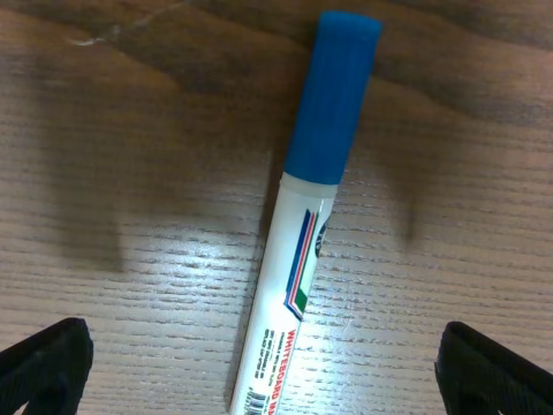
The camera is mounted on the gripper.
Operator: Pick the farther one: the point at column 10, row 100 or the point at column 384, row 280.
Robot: point at column 384, row 280
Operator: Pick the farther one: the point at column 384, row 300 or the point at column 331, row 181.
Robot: point at column 384, row 300
